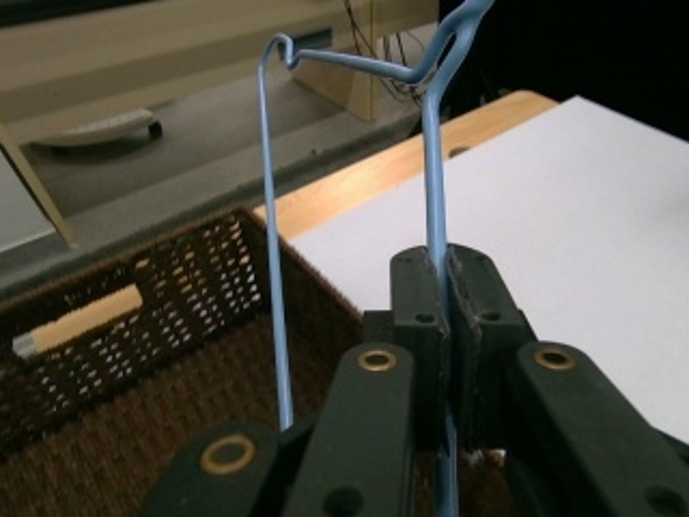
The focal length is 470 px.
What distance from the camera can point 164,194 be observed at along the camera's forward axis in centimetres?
157.0

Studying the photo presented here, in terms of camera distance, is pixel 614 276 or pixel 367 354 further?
pixel 614 276

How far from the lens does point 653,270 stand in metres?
0.453

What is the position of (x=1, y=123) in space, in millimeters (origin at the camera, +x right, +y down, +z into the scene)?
(-829, -327, 1201)

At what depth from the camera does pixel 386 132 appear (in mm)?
1817

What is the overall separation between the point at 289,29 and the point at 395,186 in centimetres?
109.3

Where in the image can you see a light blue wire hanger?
[433,203]

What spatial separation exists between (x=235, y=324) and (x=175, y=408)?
8.5 centimetres

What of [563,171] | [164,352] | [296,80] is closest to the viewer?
[164,352]

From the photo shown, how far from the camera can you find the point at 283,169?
5.381 feet

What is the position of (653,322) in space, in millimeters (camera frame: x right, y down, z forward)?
(287, 59, 406)

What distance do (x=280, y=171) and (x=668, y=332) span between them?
138.8 centimetres

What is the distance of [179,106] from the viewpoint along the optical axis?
200.5cm

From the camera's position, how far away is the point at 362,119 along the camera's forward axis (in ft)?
6.139

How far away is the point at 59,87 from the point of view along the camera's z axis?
1226 mm

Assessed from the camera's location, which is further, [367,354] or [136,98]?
[136,98]

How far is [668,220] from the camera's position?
1.661 ft

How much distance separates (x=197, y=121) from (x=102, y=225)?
2.085 ft
